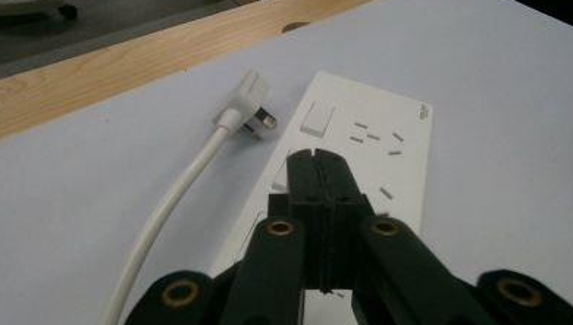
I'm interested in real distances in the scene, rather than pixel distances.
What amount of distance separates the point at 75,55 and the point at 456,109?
4.783ft

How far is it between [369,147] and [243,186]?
78 millimetres

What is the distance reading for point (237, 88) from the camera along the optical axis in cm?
19.8

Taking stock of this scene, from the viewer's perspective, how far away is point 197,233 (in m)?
0.17

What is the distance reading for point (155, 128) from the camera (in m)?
0.21

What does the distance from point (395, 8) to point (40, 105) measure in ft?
1.17

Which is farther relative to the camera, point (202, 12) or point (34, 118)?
point (202, 12)

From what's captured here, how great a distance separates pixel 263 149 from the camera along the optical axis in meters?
0.21

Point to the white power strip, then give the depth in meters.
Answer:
[369, 155], 0.184 meters

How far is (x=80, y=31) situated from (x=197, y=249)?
158.8 centimetres

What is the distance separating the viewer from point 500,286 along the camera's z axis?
0.06m

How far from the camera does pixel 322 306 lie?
5.16 inches

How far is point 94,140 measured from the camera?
0.20 metres

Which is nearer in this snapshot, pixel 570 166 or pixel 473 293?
pixel 473 293

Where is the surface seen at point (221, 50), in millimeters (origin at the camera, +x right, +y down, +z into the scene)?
(-64, -110, 311)

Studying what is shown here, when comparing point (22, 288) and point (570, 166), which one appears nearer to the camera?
point (22, 288)

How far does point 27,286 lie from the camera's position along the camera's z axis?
0.15 metres

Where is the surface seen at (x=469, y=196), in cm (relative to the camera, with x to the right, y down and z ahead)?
(11.6, 2.2, 20.5)
